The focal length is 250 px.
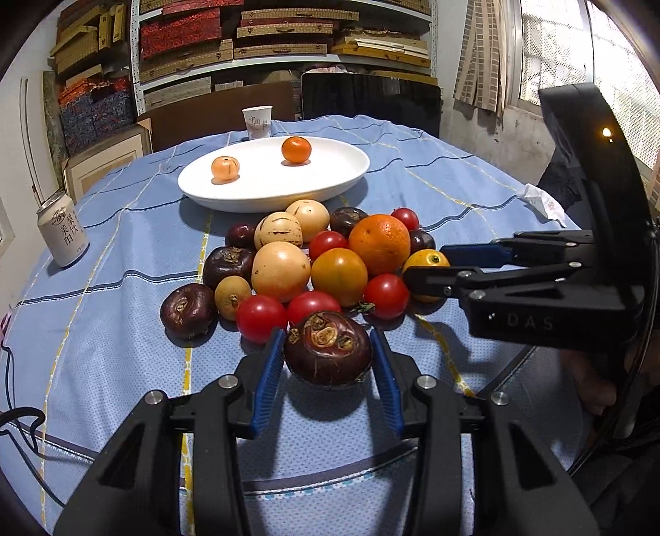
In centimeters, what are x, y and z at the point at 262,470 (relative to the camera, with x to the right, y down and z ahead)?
(-3.0, 9.5, 9.1)

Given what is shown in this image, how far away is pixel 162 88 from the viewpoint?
0.890m

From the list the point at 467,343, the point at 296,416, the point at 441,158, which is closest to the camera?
the point at 296,416

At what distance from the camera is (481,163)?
1.342ft

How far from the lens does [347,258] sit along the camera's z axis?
0.161m

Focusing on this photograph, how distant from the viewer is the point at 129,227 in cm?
25.0

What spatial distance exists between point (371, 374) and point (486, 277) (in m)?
0.080

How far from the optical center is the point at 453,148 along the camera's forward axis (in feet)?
1.534

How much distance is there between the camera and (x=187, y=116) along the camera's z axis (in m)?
1.022

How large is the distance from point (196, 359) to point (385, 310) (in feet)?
0.401

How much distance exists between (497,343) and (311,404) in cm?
12.5

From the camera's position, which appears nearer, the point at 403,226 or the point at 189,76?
the point at 403,226

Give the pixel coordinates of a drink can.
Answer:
(62, 229)

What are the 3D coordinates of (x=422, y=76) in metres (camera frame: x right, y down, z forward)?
(0.652, -1.320, 1.247)

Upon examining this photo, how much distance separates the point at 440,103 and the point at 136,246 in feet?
6.495

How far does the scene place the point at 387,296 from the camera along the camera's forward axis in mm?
150

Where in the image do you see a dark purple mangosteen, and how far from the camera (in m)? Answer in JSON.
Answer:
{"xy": [327, 354], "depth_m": 0.100}

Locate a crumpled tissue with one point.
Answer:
(543,203)

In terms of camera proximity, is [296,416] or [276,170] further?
[276,170]

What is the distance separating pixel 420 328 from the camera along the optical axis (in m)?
0.155
